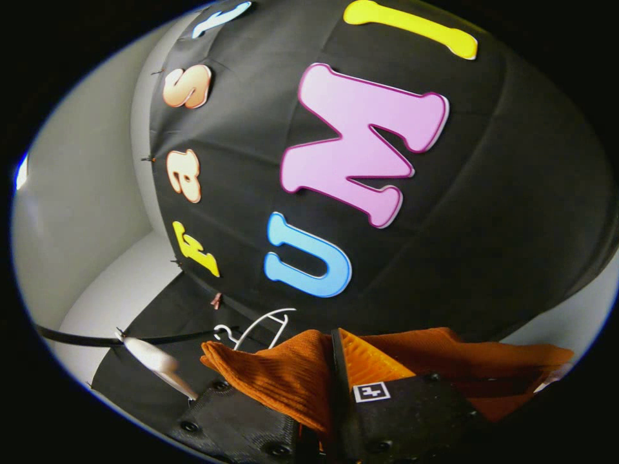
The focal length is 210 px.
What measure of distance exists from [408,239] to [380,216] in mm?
89

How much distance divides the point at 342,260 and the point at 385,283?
141 mm

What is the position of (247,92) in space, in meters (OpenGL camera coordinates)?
(-0.154, 0.383, -0.373)

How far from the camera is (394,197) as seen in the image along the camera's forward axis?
0.378m

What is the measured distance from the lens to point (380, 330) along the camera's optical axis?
64.0cm

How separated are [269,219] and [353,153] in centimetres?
31.0

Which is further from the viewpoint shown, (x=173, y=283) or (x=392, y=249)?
(x=173, y=283)

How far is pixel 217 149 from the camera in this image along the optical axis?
50.8 centimetres

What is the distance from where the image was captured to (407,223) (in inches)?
15.67

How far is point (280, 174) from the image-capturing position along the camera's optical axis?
46.9cm

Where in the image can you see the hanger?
(255, 329)

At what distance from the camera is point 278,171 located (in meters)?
0.466

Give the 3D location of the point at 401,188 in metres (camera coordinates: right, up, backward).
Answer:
(0.176, 0.097, -0.362)

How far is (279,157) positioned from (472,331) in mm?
888

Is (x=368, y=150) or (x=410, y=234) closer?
(x=368, y=150)

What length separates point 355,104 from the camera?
30.0 cm

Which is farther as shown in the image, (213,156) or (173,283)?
(173,283)

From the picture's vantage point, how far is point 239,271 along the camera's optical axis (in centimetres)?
79.8
